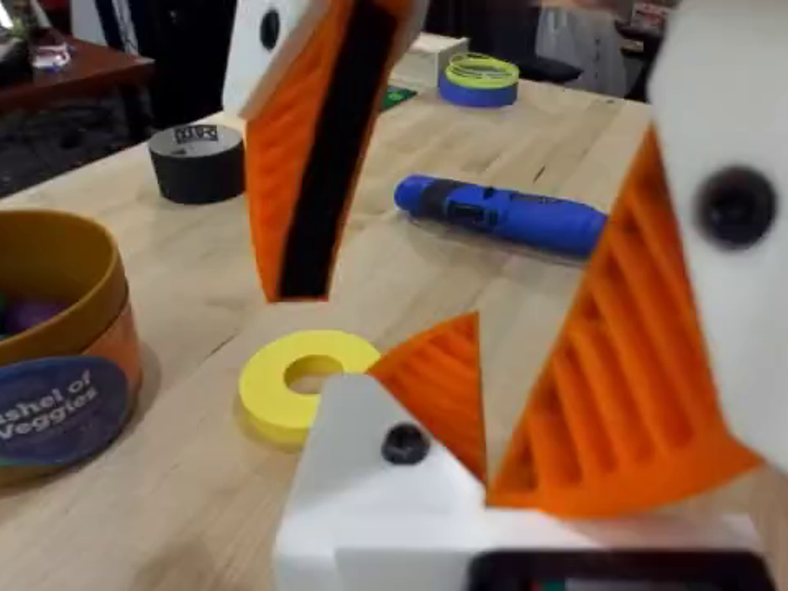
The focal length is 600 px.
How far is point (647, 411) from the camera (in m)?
0.11
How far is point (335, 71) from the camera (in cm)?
17.5
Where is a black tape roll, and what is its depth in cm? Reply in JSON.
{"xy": [199, 161], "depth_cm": 55.4}
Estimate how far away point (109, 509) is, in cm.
30.7
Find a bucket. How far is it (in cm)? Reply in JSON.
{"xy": [35, 361], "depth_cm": 27.4}
